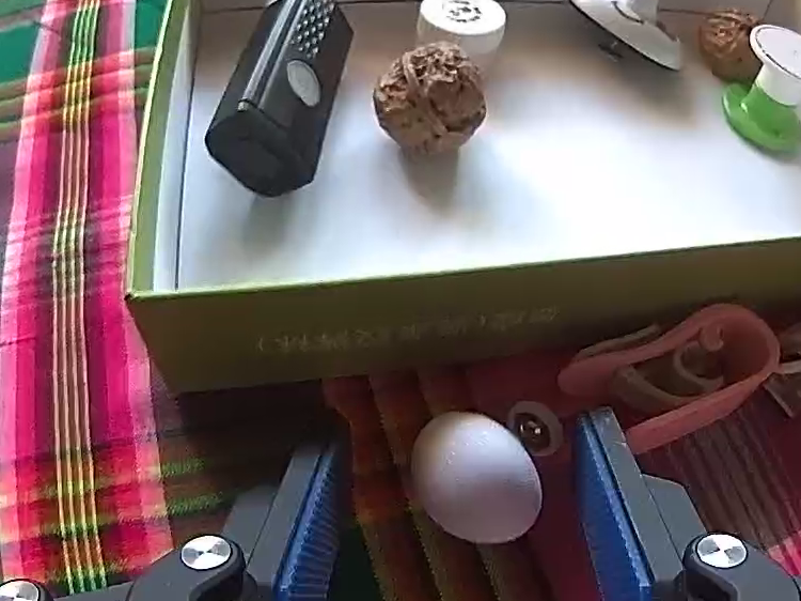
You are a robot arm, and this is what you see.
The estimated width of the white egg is 22 mm.
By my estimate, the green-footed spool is 193 mm from the camera.
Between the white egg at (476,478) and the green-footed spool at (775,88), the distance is 163 mm.
